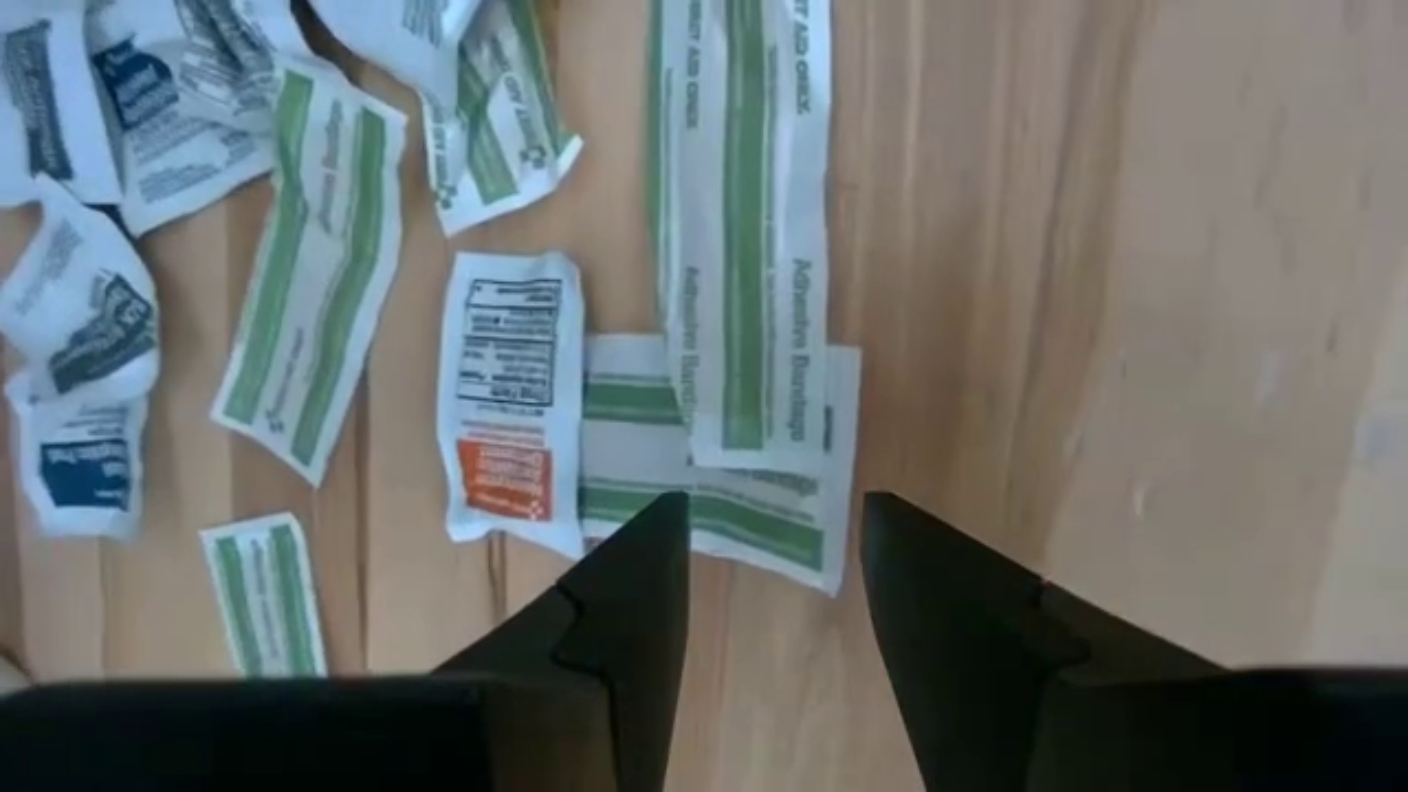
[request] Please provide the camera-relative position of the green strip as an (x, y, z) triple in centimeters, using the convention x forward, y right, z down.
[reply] (12.4, 0.5, -2.6)
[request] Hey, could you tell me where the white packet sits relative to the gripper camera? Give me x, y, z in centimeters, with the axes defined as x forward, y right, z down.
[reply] (14.2, -4.1, 0.0)
